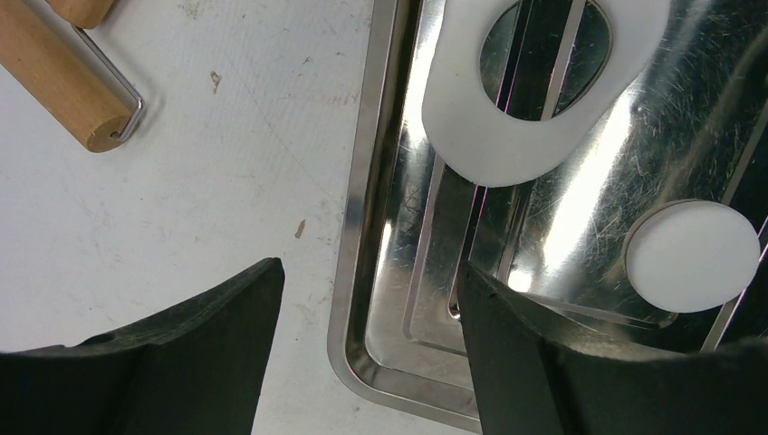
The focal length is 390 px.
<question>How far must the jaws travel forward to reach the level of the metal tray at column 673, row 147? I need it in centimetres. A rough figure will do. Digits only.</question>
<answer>6</answer>
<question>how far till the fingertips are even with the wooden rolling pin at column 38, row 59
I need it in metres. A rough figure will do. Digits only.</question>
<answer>0.11</answer>
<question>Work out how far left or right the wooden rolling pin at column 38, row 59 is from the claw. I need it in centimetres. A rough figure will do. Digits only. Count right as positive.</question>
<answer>-17</answer>
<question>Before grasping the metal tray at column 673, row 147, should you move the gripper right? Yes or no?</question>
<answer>yes</answer>
